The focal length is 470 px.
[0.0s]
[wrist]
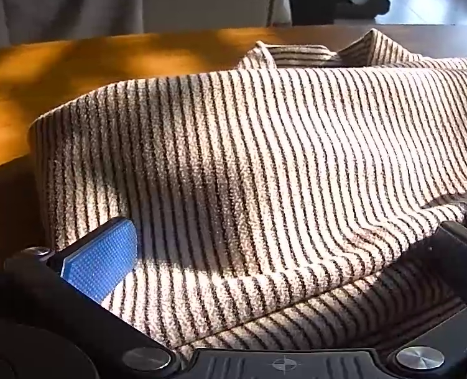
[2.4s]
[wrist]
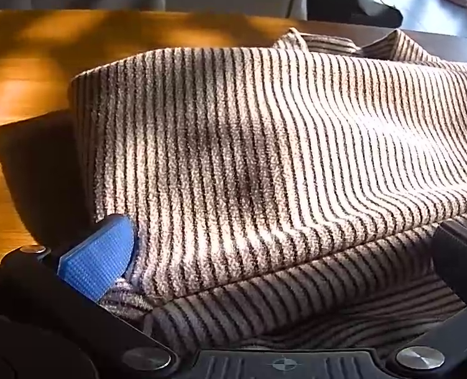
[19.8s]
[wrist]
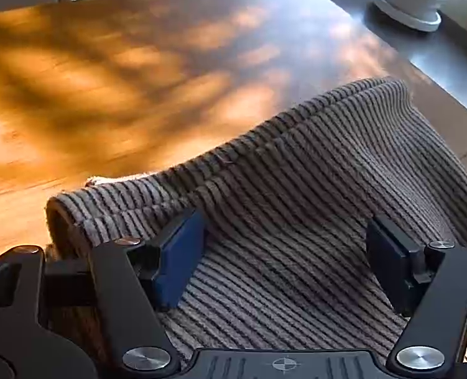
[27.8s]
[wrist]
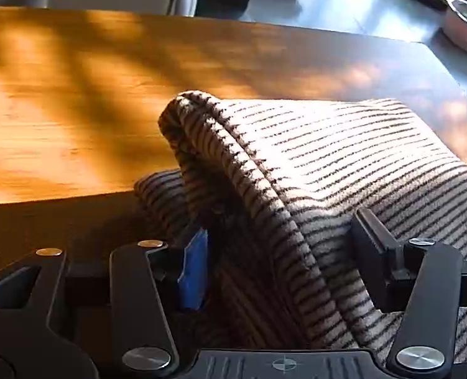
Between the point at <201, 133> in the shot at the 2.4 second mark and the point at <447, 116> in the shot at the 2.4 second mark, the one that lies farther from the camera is the point at <447, 116> in the shot at the 2.4 second mark.
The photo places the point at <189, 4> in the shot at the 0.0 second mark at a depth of 25.8 inches.
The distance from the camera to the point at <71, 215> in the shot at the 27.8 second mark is 7.8 inches.
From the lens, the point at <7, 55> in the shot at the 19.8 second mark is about 10.7 inches away.
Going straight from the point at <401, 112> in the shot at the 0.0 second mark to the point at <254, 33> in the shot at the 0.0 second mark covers 6.1 inches.
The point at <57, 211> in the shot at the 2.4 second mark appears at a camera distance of 6.9 inches.
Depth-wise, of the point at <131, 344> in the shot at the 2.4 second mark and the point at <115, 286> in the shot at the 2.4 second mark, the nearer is the point at <131, 344> in the shot at the 2.4 second mark.
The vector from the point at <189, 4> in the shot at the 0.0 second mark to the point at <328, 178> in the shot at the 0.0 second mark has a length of 22.6 inches.
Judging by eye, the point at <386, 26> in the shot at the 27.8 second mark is 66.7 inches from the camera.
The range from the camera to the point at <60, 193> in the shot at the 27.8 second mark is 8.0 inches.
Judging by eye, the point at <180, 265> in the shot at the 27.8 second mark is 4.2 inches from the camera.
